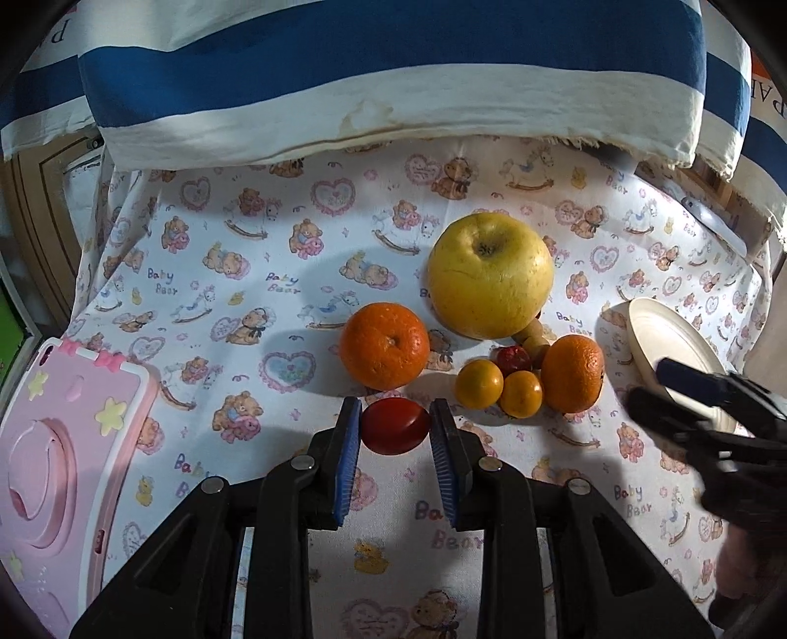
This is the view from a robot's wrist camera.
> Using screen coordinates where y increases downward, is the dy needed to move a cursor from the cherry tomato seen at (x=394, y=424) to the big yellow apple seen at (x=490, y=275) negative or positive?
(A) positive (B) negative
B
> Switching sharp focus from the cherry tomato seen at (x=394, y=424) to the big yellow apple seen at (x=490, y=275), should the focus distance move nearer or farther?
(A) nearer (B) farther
B
